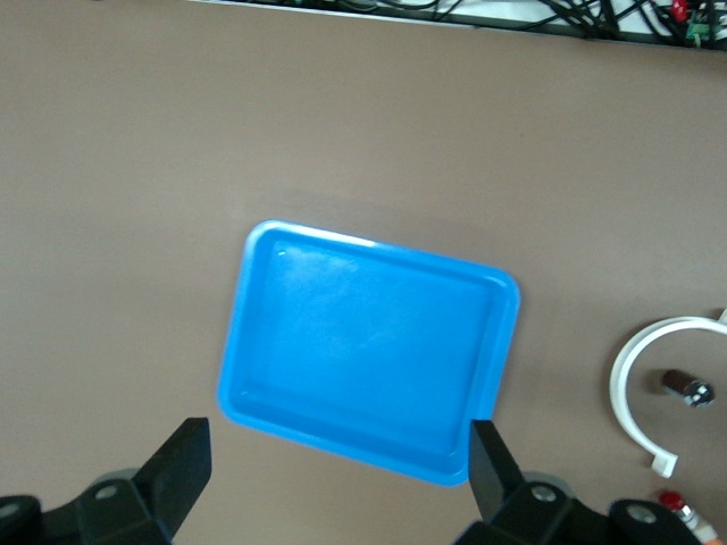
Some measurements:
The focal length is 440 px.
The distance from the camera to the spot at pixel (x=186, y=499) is 0.13 m.
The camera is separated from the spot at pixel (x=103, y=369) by 0.62 m.
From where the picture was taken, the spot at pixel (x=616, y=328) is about 0.51 m away.
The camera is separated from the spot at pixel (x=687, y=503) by 0.50 m.
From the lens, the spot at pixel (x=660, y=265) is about 0.50 m away.
